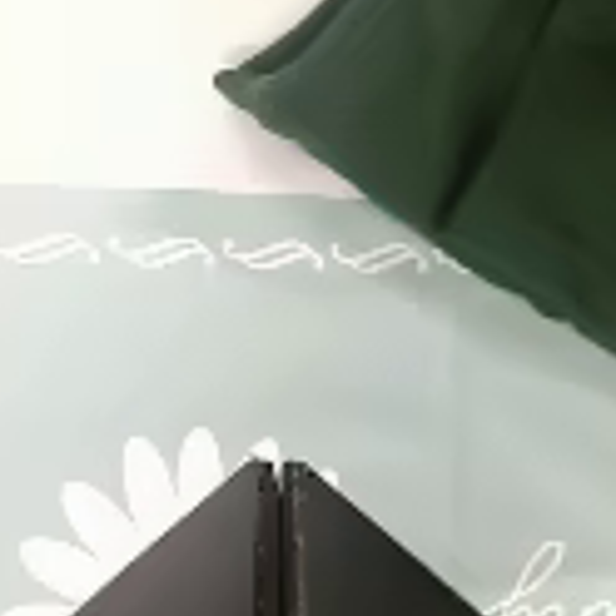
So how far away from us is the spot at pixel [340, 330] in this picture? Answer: 378 mm
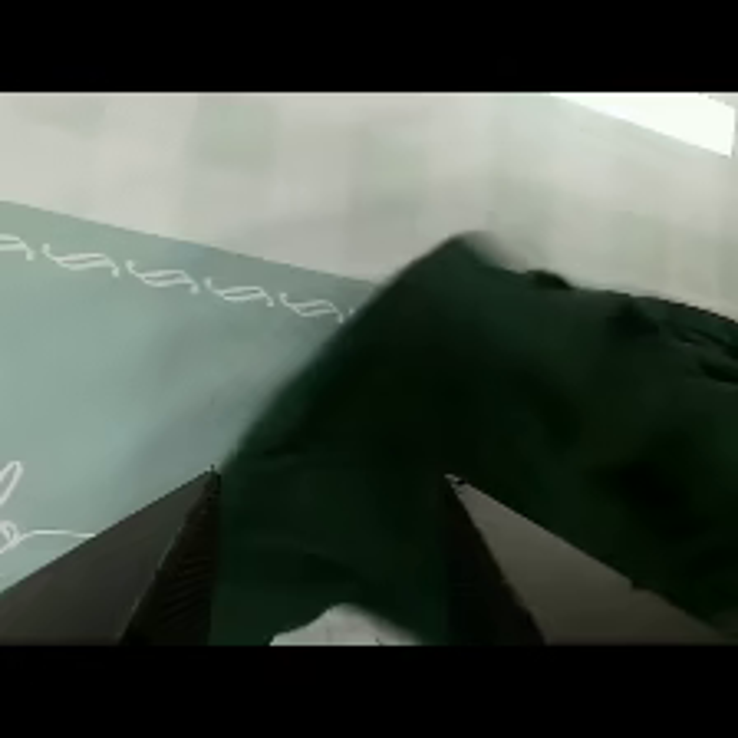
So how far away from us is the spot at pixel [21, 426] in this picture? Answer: 320 mm
